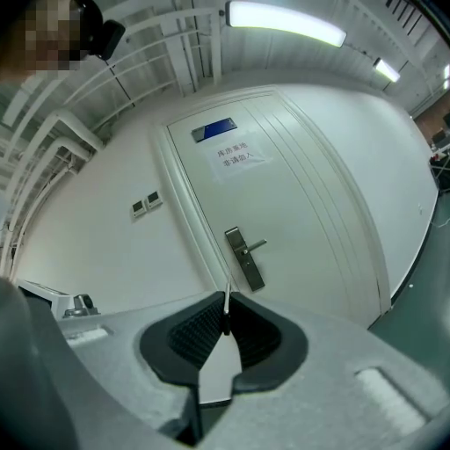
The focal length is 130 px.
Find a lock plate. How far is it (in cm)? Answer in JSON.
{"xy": [245, 260], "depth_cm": 62.3}
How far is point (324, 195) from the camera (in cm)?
66.0
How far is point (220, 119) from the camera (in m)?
0.745
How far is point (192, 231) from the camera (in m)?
0.642
